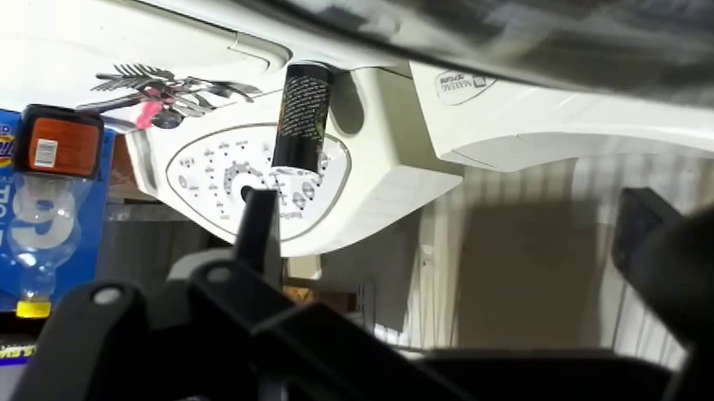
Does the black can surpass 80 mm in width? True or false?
False
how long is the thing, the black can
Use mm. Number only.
94
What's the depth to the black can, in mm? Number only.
524
